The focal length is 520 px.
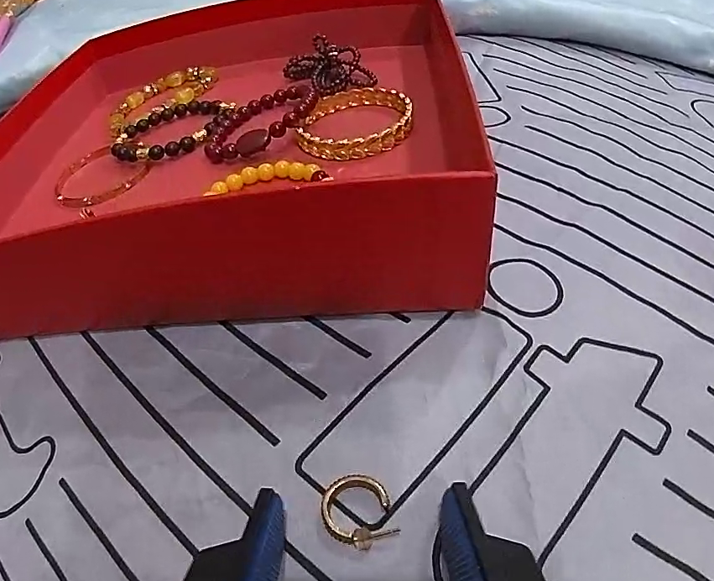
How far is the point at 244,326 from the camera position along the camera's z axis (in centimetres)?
16.6

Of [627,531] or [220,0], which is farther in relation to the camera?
[220,0]

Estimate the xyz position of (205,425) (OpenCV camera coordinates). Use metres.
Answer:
(-0.044, 0.038, 0.143)

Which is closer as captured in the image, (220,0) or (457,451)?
(457,451)

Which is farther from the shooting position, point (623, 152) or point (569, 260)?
point (623, 152)

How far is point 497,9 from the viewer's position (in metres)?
0.301

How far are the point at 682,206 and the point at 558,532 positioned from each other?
15.2 centimetres

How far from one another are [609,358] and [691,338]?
3.3 centimetres

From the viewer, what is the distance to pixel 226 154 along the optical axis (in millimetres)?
233

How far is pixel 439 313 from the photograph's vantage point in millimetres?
161

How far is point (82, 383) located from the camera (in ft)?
0.520

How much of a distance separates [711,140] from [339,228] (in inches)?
8.89

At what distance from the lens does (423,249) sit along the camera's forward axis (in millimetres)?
140

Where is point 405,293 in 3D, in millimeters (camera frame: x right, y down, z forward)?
(14, 1, 154)

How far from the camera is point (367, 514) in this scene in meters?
0.120

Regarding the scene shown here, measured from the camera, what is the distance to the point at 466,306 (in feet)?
0.516

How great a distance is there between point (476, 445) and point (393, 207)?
65 mm

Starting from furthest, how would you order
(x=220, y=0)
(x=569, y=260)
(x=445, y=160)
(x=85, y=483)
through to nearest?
(x=220, y=0) → (x=445, y=160) → (x=569, y=260) → (x=85, y=483)

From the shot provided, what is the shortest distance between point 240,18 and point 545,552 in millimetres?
336

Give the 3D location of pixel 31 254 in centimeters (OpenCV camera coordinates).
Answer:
(-10.2, -1.5, 14.1)

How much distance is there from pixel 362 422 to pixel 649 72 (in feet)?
1.005

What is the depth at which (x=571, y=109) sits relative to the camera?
24.6cm

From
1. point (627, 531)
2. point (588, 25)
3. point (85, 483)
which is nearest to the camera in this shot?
point (627, 531)
